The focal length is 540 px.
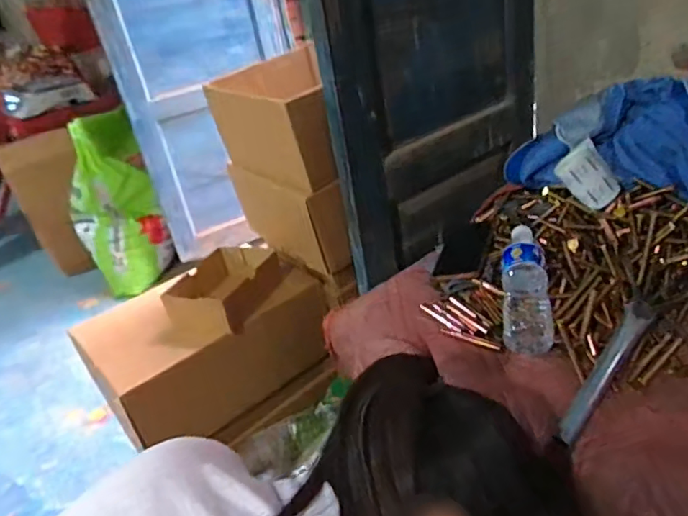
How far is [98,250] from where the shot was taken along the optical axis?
1784mm

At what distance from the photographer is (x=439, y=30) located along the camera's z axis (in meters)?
0.904

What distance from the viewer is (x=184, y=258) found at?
1.753 meters

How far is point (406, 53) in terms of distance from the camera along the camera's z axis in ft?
2.880

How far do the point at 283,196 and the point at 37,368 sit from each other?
3.343 feet

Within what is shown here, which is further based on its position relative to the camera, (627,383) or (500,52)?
(500,52)

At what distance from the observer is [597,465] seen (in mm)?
535

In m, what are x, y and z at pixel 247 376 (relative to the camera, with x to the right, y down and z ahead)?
(-0.172, 0.216, 1.026)

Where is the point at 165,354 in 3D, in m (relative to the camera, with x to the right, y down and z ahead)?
(-0.286, 0.157, 0.932)

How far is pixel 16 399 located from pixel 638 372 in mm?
1470

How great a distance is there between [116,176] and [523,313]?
1.372m

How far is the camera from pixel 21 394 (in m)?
1.494

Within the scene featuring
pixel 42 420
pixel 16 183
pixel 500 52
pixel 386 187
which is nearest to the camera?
pixel 386 187

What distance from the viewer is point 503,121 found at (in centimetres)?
105.7

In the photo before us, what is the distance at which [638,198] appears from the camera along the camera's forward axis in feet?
2.471

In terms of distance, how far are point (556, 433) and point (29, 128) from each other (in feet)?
6.645

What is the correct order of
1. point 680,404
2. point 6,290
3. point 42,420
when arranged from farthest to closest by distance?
point 6,290, point 42,420, point 680,404

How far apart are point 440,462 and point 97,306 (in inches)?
62.93

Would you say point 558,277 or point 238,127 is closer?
point 558,277

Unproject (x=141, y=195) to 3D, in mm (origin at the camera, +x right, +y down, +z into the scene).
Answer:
(-597, -188, 1715)

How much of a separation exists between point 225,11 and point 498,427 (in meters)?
1.472

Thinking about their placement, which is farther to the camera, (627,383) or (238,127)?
(238,127)

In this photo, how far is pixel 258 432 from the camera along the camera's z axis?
995 millimetres
